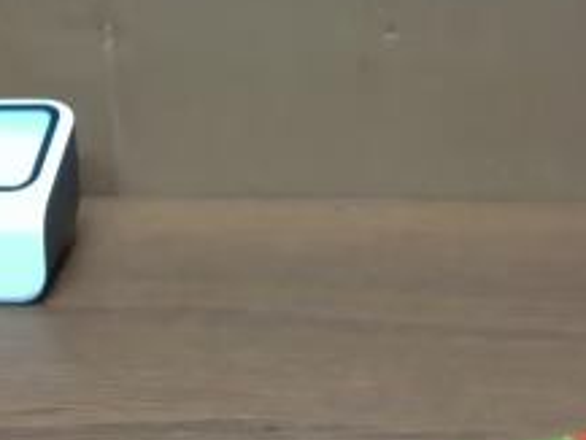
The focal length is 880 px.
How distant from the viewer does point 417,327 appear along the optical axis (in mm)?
482

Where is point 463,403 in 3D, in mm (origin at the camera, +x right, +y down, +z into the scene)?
(77, 85, 423)

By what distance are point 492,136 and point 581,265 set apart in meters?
0.12

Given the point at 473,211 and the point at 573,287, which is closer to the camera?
the point at 573,287

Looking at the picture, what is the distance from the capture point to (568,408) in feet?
1.38

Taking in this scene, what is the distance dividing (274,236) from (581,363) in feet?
0.69

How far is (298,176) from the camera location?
646 mm

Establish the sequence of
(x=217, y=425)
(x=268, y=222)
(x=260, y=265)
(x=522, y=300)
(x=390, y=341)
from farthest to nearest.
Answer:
1. (x=268, y=222)
2. (x=260, y=265)
3. (x=522, y=300)
4. (x=390, y=341)
5. (x=217, y=425)

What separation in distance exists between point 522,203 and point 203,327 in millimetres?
262

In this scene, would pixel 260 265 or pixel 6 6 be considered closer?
pixel 260 265

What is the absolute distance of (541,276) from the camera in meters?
0.54

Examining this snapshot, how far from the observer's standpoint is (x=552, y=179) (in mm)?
637

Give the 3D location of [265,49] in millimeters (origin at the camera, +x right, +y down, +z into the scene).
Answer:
(-21, -118, 613)

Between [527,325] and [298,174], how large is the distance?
21.8 cm

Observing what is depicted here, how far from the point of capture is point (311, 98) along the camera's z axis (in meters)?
0.62

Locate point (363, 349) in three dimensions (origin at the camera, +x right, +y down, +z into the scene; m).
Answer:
(0.034, 0.067, 0.465)

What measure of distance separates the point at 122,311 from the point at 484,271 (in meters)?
0.22

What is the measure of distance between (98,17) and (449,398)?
360 millimetres

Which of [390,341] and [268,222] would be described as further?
[268,222]

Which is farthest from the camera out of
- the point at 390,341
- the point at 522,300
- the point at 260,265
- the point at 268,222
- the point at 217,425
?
the point at 268,222

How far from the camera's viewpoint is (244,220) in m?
0.61

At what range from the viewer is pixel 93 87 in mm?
629

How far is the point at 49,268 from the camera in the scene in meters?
0.50
